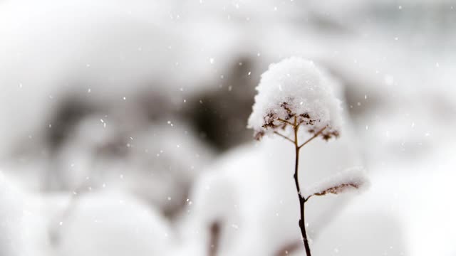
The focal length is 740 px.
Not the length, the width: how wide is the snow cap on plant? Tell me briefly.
Roughly 4.8 centimetres.
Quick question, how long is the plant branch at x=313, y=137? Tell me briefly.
Somewhere around 2.0 centimetres.
